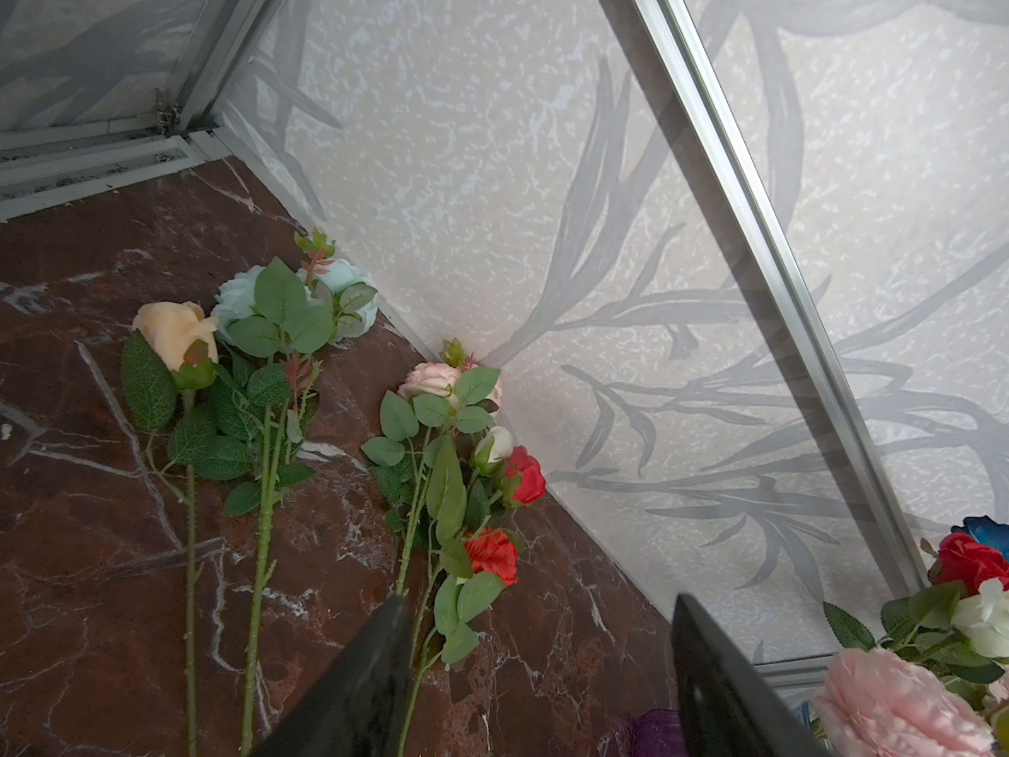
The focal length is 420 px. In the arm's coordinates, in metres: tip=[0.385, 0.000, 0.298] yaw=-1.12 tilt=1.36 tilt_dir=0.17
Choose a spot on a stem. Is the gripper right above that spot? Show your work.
Stem: at (271, 445)
Where the gripper would land: (98, 734)
Gap right in the image ≈ 0.011 m
Gap up in the image ≈ 0.168 m
Image right, in the arm's axes = (cos(yaw), sin(yaw)) = (cos(-1.12), sin(-1.12)) = (0.436, -0.900)
Image up, in the arm's axes = (-sin(yaw), cos(yaw)) = (0.900, 0.436)
Move = gap right × image right + gap up × image up = 0.011 × (0.436, -0.900) + 0.168 × (0.900, 0.436) = (0.156, 0.063) m
Target = tip + move = (0.385, 0.000) + (0.156, 0.063) = (0.541, 0.063) m
Length of the move = √(0.156² + 0.063²) = 0.168 m
Lined up (within 0.02 m)? 0.168 ≥ 0.02, so no
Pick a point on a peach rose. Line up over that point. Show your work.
Peach rose: at (174, 324)
Where the gripper would land: (98, 734)
Gap right in the image ≈ -0.084 m, ignoring height (the point only appears right of the landing spot because of the viewpoint)
Gap up in the image ≈ 0.198 m
Image right, in the arm's axes = (cos(yaw), sin(yaw)) = (cos(-1.12), sin(-1.12)) = (0.436, -0.900)
Image up, in the arm's axes = (-sin(yaw), cos(yaw)) = (0.900, 0.436)
Move = gap right × image right + gap up × image up = -0.084 × (0.436, -0.900) + 0.198 × (0.900, 0.436) = (0.142, 0.162) m
Target = tip + move = (0.385, 0.000) + (0.142, 0.162) = (0.527, 0.162) m
Length of the move = √(0.142² + 0.162²) = 0.215 m
Lined up already (within 0.02 m)? 0.215 ≥ 0.02, so no
